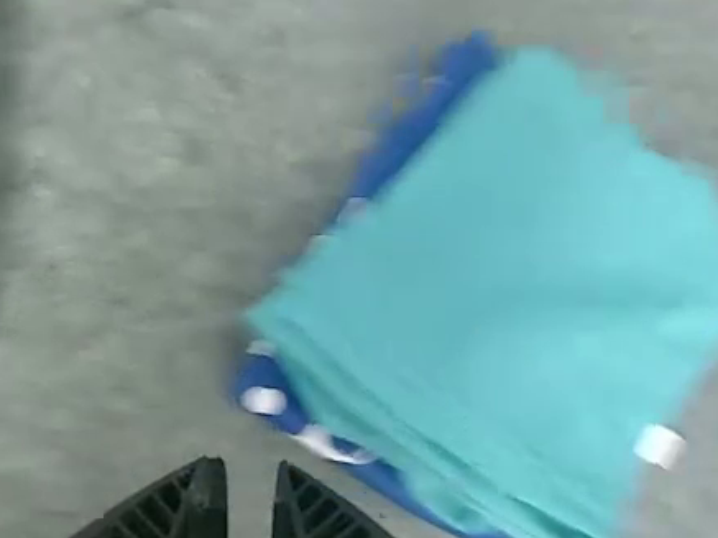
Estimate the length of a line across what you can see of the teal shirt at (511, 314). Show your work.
True size ≈ 16.2 cm
Opposite edges: (382, 494), (638, 137)
Size in the image = √((638 − 382)² + (494 − 137)²) = 439 px
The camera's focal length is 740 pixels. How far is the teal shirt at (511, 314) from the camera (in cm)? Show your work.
Depth = focal length × true size ÷ size in the image = 740 × 16.2 ÷ 439 = 27.3 cm
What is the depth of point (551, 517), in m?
0.26
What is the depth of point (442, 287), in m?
0.26
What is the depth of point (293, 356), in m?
0.25
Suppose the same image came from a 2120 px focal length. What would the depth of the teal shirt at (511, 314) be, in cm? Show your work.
Depth = focal length × true size ÷ size in the image = 2120 × 16.2 ÷ 439 = 78.2 cm
